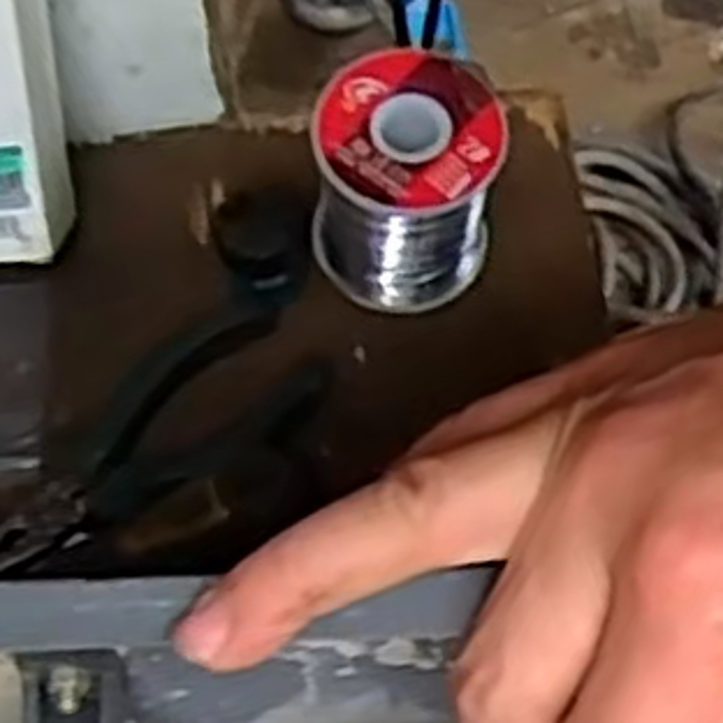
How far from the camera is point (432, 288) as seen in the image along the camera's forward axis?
1.664ft

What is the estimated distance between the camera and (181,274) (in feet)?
1.698

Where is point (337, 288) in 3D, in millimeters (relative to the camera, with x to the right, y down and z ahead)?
(-8, -25, 516)

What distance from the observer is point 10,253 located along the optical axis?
47.9 centimetres

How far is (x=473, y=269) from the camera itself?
519 millimetres

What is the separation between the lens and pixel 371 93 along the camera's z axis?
18.77 inches

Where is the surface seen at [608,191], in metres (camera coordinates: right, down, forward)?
(0.207, -0.141, 1.245)

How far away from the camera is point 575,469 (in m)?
0.244

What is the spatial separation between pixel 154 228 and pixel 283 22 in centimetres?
76.8

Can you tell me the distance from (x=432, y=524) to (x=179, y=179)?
0.988ft

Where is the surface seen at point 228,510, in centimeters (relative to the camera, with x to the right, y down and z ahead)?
(-4.1, 4.6, 44.7)

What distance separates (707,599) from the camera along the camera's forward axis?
0.220m

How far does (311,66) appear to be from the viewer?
127.3cm

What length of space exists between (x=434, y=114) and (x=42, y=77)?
12.4 cm

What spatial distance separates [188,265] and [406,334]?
0.261 feet

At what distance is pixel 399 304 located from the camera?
51.2cm

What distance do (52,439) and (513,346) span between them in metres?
0.159

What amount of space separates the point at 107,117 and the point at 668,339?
32.7cm
